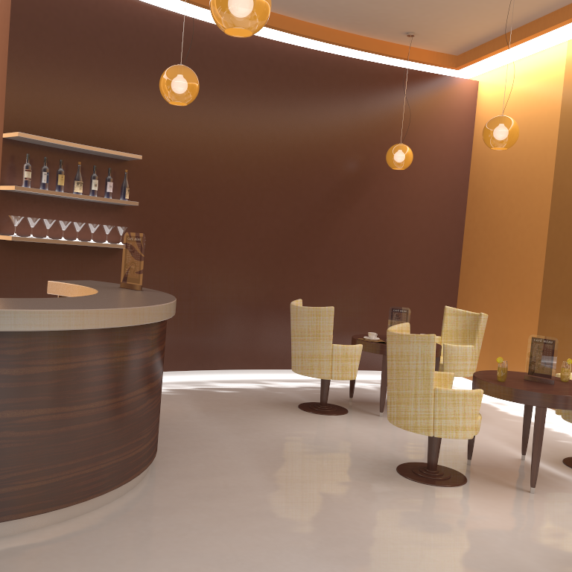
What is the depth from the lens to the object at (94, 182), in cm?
618.5
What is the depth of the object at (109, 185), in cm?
629.3
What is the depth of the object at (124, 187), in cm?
641.0
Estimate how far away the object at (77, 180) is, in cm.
607.9
